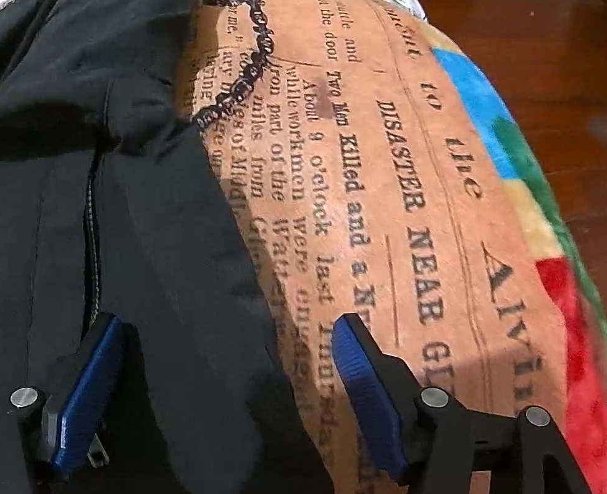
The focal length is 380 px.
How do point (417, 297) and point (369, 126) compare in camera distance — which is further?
point (369, 126)

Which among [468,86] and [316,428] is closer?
[316,428]

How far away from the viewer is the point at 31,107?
0.12 metres

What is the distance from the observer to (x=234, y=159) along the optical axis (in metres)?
0.15

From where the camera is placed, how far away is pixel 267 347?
0.10 meters

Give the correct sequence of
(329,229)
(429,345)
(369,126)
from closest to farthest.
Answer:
(429,345), (329,229), (369,126)

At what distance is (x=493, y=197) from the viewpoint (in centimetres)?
15.0

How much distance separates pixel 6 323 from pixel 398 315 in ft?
0.44

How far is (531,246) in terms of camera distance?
0.448ft

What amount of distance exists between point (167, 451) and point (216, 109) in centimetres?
13.7

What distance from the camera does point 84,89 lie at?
124 mm

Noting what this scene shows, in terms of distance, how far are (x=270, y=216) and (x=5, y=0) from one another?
1.999ft

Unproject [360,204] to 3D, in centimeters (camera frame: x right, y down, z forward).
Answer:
(2.2, -1.6, 14.5)

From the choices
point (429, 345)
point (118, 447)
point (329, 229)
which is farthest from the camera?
point (329, 229)

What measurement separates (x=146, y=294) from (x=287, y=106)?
0.10 m

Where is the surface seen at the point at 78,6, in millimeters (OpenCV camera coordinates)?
(-120, -137, 154)

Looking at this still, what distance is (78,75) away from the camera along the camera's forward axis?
0.13 meters

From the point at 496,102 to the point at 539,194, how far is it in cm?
7.5

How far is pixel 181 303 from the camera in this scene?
0.362 ft

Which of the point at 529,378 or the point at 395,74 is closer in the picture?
the point at 529,378

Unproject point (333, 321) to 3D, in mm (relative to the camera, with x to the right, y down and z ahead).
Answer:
(10, 24, 122)

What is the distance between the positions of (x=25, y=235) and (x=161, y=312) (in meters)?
0.07

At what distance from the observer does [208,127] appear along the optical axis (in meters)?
0.16
